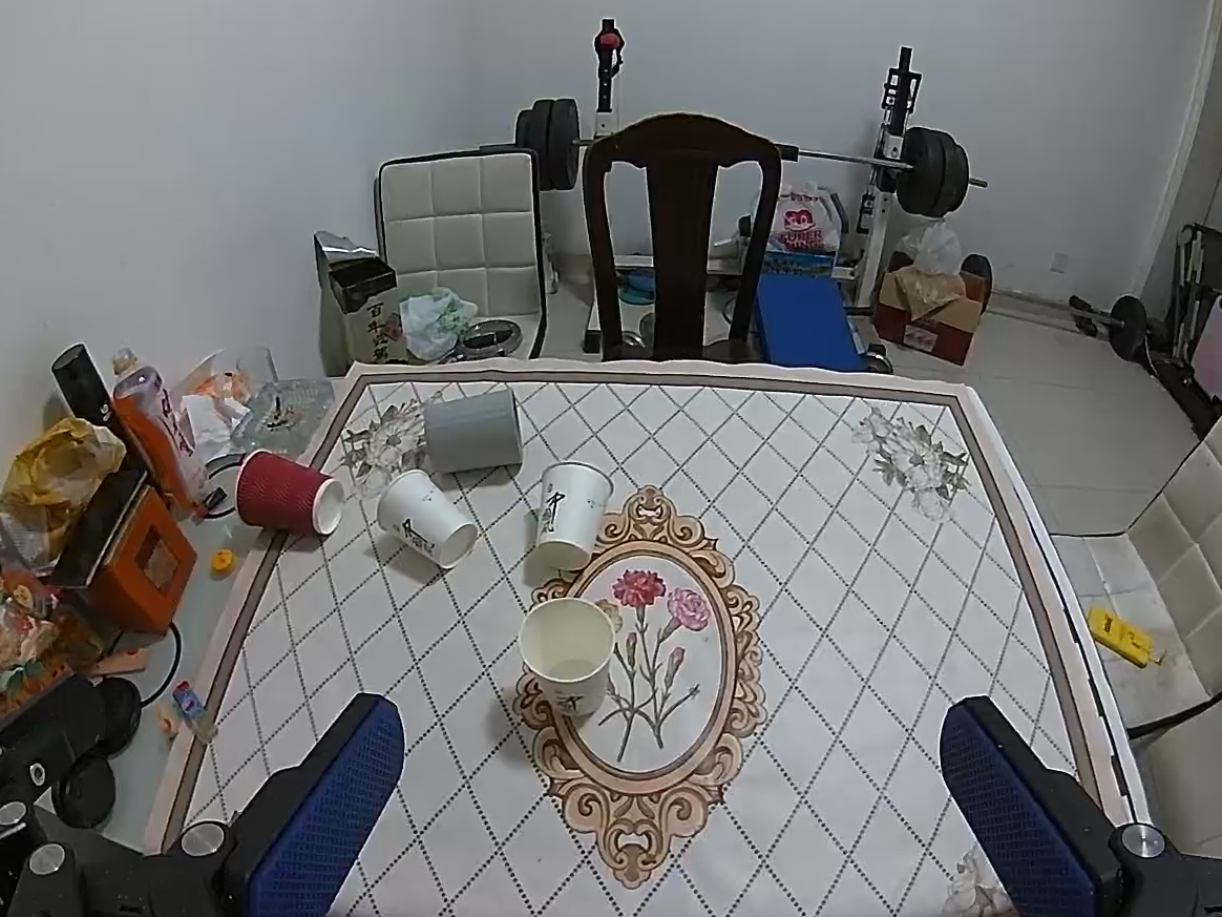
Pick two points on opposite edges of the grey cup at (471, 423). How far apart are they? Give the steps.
Physical span ≈ 7.9 cm
Opposite edges: (469, 397), (477, 469)
Apparent span = √((477 - 469)² + (469 - 397)²) = 72 px
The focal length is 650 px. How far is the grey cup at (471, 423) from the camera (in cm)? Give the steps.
Distance = focal length · physical span / apparent span = 650 · 7.9 / 72 = 71.3 cm
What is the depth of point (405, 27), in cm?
125.8
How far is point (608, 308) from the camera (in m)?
1.41
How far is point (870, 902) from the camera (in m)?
0.41
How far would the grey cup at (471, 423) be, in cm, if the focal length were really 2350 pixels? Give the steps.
Distance = focal length · physical span / apparent span = 2350 · 7.9 / 72 = 257.8 cm
